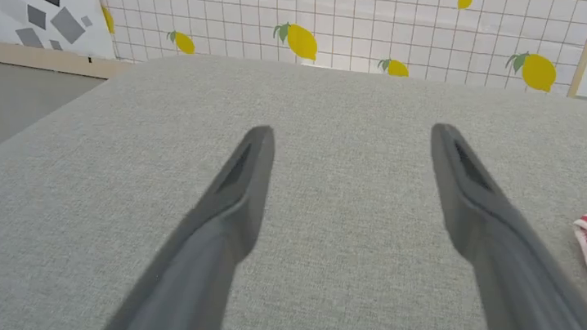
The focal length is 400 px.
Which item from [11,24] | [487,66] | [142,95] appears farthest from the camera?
[11,24]

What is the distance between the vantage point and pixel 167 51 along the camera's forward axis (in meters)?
1.140

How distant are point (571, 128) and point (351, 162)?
23.8 centimetres

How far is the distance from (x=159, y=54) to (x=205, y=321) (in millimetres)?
1197

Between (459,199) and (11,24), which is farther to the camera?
(11,24)

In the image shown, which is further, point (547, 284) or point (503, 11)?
point (503, 11)

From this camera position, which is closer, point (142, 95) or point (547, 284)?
point (547, 284)

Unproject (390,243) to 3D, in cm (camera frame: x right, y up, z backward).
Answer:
(6.4, -5.1, -26.4)

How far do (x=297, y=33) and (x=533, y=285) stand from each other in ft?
3.321

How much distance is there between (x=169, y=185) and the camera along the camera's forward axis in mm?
319

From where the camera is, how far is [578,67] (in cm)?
85.0

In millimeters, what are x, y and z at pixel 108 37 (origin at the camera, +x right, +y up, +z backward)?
(-546, 380, -1189)

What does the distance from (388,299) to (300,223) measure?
7.8 cm

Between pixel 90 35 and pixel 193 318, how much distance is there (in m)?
1.347

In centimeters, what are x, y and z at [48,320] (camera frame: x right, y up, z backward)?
(-13.2, -8.4, -23.9)

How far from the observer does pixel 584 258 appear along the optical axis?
0.793 feet

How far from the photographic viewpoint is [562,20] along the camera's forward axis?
799mm

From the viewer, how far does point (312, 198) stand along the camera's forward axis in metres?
0.298

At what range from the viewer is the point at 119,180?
0.328 meters

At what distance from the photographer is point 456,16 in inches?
34.07

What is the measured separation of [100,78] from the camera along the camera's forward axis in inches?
50.02

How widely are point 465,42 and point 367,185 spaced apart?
2.475 feet

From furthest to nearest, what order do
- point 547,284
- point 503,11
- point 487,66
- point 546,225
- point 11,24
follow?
point 11,24 → point 487,66 → point 503,11 → point 546,225 → point 547,284
